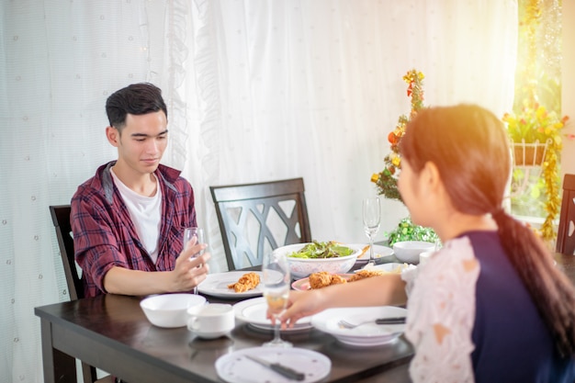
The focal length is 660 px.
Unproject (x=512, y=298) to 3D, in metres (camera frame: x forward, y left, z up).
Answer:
(1.04, -0.36, -0.17)

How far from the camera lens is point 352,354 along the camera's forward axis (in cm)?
129

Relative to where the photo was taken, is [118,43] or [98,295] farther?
[118,43]

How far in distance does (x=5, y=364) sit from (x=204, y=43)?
144 cm

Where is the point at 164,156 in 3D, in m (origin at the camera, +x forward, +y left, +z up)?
(2.63, 0.49, 0.14)

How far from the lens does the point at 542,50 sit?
12.7 feet

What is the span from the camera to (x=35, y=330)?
2.34 metres

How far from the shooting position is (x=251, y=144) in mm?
2977

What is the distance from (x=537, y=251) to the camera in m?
1.08

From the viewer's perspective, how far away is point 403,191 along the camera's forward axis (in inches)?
46.4

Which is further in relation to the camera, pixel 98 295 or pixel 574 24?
pixel 574 24

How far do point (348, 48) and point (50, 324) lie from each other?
2191 mm

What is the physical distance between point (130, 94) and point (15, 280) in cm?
78

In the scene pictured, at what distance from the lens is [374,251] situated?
7.57ft

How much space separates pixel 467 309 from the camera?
1015 millimetres

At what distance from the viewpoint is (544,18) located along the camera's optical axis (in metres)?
3.84

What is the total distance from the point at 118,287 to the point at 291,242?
0.98m

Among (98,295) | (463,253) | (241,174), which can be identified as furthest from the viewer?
(241,174)

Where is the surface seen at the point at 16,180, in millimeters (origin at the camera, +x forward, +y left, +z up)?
(2260, 930, 38)

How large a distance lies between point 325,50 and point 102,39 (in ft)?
3.94

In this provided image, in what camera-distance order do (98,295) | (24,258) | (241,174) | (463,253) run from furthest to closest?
(241,174)
(24,258)
(98,295)
(463,253)

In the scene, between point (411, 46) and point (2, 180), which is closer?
point (2, 180)

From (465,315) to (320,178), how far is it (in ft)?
7.43
